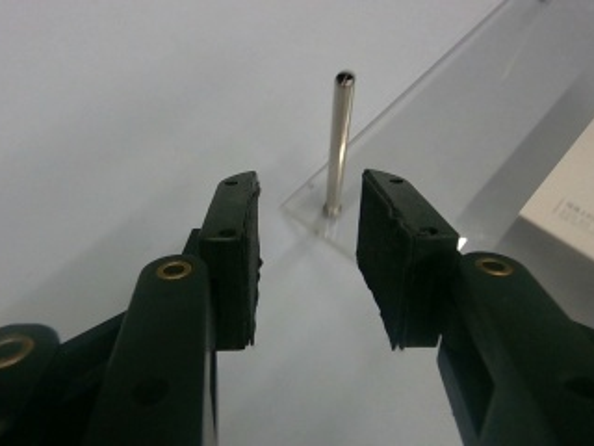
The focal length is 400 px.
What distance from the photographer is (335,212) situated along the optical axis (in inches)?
7.20

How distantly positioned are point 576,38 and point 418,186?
0.598 feet

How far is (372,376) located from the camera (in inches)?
6.48

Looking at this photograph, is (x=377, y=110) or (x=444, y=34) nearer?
(x=377, y=110)

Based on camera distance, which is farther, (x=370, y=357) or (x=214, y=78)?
(x=214, y=78)

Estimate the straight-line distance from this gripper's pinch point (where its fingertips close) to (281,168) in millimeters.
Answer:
78

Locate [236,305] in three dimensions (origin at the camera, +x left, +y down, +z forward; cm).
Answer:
(1.2, 1.7, 8.1)

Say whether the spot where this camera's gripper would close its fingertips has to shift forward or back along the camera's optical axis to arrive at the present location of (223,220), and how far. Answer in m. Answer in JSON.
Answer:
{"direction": "back", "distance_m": 0.023}

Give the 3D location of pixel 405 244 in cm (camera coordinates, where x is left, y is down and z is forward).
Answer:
(-2.2, 0.4, 8.2)

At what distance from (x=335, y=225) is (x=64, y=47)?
0.144m

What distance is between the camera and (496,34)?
253 mm

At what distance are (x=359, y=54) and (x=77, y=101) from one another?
0.142 m

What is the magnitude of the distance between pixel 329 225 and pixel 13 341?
0.444 ft

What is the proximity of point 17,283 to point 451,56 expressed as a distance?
244 mm

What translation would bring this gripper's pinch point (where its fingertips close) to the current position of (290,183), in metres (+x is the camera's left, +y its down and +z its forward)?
(0.004, -0.013, 0.074)

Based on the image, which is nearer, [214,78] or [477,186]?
[214,78]

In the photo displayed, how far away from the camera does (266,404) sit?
15.1 cm

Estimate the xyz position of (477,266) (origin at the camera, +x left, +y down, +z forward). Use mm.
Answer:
(-34, 8, 76)

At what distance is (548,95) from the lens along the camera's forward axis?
24.8cm

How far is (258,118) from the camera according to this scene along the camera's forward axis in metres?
0.189

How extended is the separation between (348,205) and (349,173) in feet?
0.053

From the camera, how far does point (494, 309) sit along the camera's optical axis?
6.6cm

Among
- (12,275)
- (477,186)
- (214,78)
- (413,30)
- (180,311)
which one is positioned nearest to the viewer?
(180,311)

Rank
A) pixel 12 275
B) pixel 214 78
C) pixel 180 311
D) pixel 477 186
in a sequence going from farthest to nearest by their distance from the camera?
pixel 477 186 → pixel 214 78 → pixel 12 275 → pixel 180 311

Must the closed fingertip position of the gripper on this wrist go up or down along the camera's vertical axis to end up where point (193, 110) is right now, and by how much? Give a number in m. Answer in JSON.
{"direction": "up", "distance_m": 0.046}

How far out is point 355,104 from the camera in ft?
0.675

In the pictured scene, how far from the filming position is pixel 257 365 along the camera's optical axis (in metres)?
0.154
